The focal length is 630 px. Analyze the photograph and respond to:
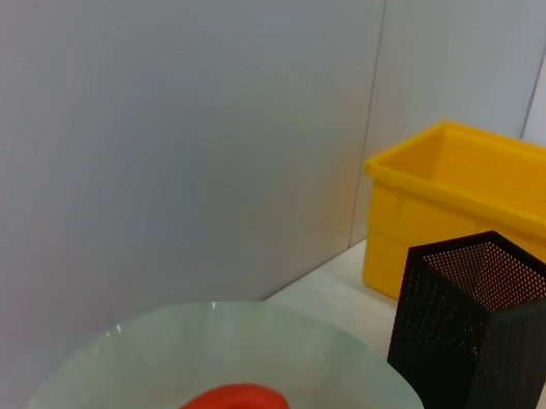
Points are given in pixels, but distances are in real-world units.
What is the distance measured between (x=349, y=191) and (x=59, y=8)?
0.33 meters

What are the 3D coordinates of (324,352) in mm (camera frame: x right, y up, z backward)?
(33, -94, -404)

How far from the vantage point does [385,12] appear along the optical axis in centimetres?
51.1

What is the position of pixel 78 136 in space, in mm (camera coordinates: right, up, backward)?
(-102, 36, -331)

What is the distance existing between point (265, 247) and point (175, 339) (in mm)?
120

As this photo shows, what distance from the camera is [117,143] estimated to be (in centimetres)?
35.3

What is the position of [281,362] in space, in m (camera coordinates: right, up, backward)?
(0.006, -0.103, -0.413)

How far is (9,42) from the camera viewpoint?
285 millimetres

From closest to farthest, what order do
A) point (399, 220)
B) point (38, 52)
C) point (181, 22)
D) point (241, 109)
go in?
point (38, 52) → point (181, 22) → point (241, 109) → point (399, 220)

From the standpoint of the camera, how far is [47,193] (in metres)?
0.33

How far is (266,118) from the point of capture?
445mm

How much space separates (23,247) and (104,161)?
63 millimetres

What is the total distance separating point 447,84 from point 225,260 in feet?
1.05

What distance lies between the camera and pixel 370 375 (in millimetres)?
382

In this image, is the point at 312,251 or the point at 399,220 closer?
the point at 399,220

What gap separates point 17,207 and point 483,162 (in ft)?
1.33

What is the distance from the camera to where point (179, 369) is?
40.8cm

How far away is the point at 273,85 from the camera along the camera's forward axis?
0.44m

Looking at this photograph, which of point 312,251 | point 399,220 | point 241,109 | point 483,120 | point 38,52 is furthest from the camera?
point 483,120

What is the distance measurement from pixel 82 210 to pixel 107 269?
48mm

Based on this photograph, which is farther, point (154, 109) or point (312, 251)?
point (312, 251)

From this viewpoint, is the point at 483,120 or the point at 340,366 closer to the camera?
the point at 340,366

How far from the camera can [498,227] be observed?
0.45 m
